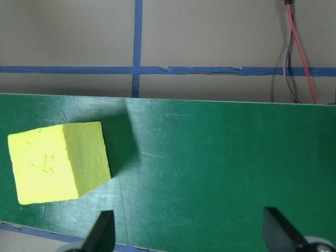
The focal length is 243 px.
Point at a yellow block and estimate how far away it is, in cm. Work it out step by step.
Pixel: (57, 162)
Edges: (53, 125), (66, 199)
Span in the image = √((66 - 53)² + (199 - 125)²) = 75 px
Actual span ≈ 6.2 cm
Depth = focal length × actual span / span in the image = 243 × 6.2 / 75 = 20.1 cm
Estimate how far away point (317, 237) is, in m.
0.208
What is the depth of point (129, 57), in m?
0.314
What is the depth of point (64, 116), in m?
0.257
